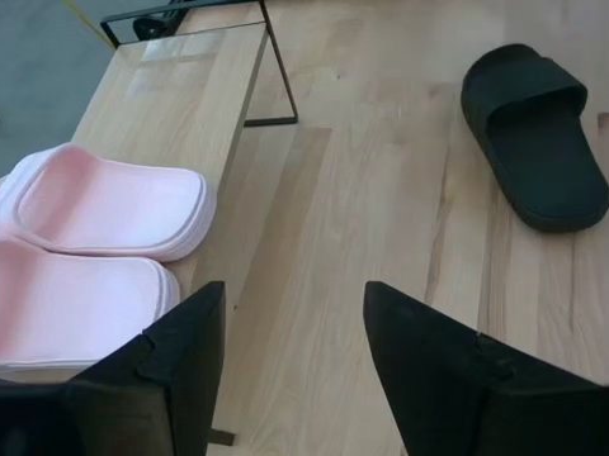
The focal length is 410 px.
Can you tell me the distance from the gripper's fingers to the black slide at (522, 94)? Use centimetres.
~41.9 centimetres
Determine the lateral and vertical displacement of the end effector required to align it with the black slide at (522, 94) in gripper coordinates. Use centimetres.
right 24.9 centimetres, up 4.6 centimetres
